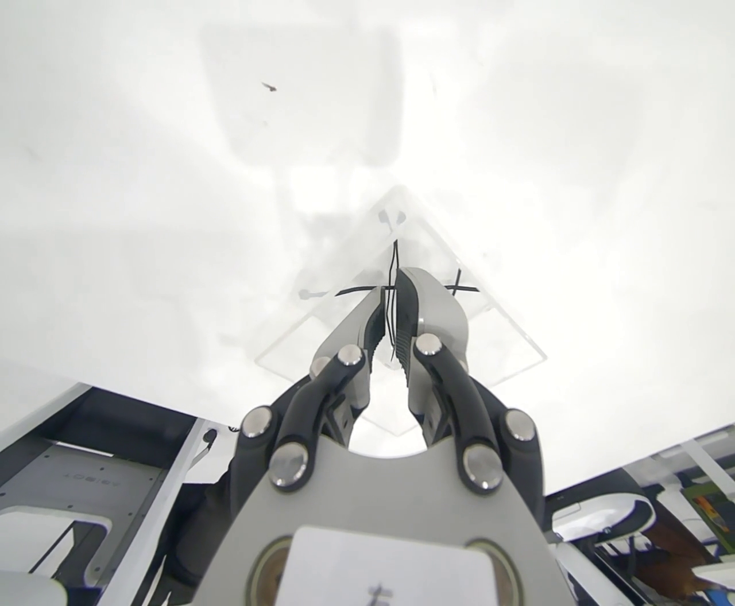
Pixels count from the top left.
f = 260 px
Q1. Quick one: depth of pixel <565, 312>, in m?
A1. 0.158

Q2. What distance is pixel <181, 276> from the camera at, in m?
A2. 0.136

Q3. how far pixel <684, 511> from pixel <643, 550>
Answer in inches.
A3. 21.5

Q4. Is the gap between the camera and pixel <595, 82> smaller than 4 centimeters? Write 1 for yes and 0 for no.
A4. 0

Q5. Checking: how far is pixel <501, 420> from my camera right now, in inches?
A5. 2.7

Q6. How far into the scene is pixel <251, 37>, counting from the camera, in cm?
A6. 8.6

